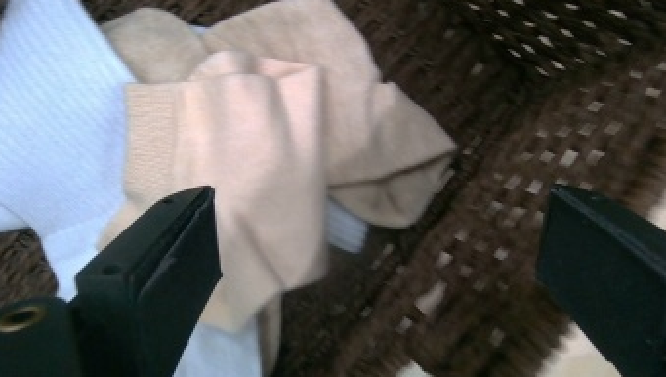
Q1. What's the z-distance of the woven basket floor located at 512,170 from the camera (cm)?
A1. 16.7 cm

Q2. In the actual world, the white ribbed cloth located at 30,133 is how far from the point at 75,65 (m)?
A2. 0.030 m

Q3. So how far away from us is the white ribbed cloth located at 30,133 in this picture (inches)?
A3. 6.0 in

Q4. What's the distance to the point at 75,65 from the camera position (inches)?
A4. 5.9 in

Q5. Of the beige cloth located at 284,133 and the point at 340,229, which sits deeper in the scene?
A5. the point at 340,229

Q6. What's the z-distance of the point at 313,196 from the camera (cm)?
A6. 15.8 cm

